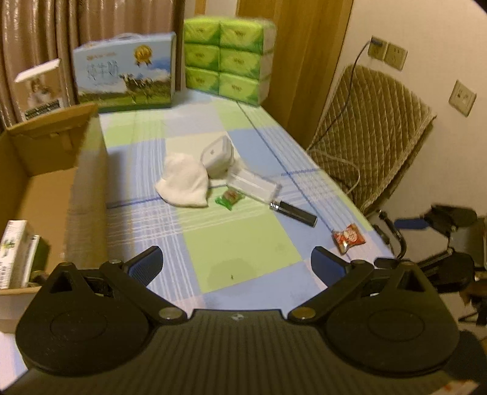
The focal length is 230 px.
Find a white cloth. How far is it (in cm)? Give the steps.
Pixel: (183, 184)
Opposite edges: (180, 206), (182, 153)
Size in pixels = √((182 - 180)² + (206 - 153)²) = 53 px
Real size ≈ 8.4 cm
Depth = focal length · real size / size in pixels = 230 · 8.4 / 53 = 36.5 cm
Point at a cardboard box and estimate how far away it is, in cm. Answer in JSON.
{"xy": [53, 156], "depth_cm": 33.7}
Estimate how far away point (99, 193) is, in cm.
28.8
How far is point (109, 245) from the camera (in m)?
0.28
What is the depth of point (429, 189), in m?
0.59
